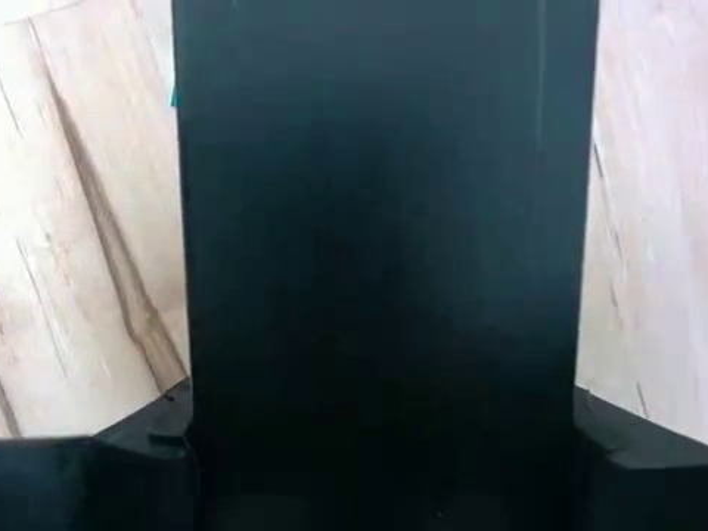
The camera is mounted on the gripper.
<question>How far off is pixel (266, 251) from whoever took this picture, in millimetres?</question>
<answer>Roughly 66 mm</answer>
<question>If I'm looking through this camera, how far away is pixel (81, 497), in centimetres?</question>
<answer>Roughly 3.5 cm</answer>
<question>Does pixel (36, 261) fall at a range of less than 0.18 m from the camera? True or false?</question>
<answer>True</answer>
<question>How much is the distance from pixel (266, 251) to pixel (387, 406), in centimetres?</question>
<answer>Roughly 2.8 cm</answer>
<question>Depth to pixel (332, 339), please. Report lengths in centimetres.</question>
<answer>Roughly 6.7 cm</answer>
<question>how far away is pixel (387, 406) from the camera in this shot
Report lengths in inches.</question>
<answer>Roughly 2.7 in</answer>
